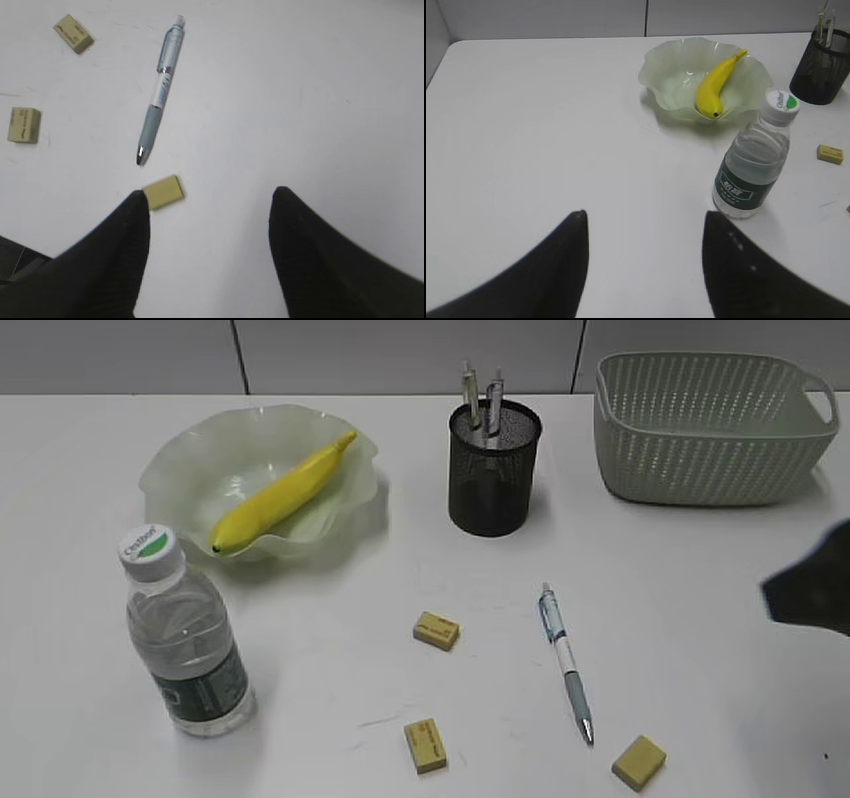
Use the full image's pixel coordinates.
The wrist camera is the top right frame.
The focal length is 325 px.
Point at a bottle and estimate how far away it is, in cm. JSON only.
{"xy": [752, 166], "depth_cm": 33.5}
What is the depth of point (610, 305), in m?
0.33
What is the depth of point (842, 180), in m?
0.46
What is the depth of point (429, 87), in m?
0.55
